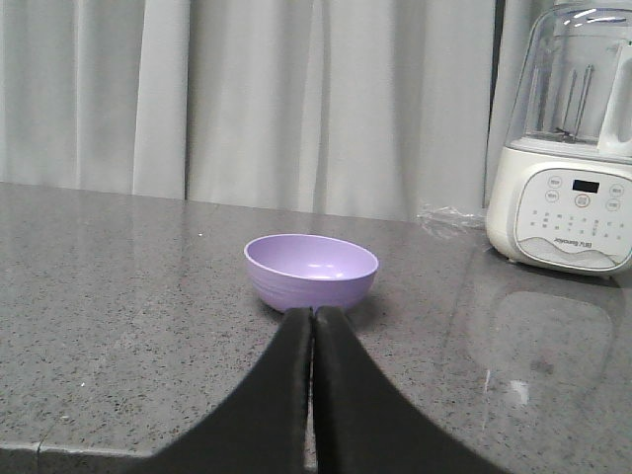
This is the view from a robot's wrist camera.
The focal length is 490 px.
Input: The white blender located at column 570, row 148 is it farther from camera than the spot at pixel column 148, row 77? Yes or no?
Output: No
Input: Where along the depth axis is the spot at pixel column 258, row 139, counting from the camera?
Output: 0.894 m
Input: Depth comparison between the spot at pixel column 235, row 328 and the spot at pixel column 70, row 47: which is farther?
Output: The spot at pixel column 70, row 47
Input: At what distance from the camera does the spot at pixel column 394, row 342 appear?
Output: 0.451 m
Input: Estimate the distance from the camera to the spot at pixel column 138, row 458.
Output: 0.286 m
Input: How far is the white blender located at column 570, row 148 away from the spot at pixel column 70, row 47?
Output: 0.818 m
